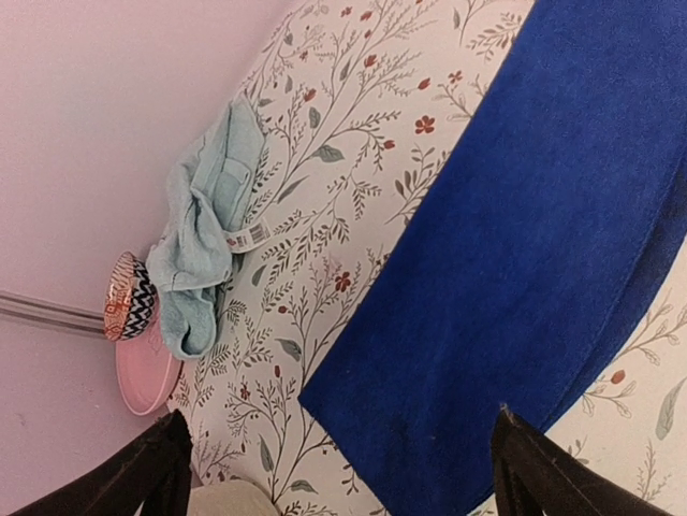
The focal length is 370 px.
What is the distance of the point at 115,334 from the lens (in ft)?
1.289

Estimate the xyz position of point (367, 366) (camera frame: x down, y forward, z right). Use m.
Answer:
(0.073, 0.228, 0.018)

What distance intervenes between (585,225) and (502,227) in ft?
0.157

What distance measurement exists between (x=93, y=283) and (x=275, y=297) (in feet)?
1.218

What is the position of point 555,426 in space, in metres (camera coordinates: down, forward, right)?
(0.088, 0.150, 0.109)

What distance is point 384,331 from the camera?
0.226 meters

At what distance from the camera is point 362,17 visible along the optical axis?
330 mm

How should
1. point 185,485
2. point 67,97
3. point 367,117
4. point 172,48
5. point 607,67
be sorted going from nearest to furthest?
point 185,485 → point 607,67 → point 367,117 → point 67,97 → point 172,48

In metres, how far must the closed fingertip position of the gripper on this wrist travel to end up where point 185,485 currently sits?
0.048

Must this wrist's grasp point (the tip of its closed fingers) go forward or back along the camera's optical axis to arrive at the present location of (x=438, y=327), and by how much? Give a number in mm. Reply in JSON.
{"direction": "forward", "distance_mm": 110}

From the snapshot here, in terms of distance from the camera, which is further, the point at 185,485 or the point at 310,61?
the point at 310,61

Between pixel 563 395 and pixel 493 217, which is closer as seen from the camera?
pixel 563 395

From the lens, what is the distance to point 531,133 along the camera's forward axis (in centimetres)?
19.3

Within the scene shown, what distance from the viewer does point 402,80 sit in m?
0.273

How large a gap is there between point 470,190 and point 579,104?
8.9 centimetres

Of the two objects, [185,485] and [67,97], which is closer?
[185,485]

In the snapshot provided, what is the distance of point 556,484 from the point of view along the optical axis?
5.8cm

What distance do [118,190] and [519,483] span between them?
535 mm

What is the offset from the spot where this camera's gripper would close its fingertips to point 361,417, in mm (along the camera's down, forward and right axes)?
(55, 127, 13)

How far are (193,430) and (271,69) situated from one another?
17.02 inches

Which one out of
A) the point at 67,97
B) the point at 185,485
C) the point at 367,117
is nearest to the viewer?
the point at 185,485

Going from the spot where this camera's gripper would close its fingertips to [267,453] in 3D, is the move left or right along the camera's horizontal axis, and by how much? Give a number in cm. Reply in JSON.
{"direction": "left", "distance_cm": 6.0}

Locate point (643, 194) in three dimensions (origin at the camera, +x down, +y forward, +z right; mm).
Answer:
(-31, 144, 158)

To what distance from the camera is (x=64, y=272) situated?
44.0cm

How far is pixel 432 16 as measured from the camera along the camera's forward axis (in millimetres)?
269

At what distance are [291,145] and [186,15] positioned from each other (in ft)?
0.859

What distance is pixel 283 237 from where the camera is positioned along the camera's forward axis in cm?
31.5
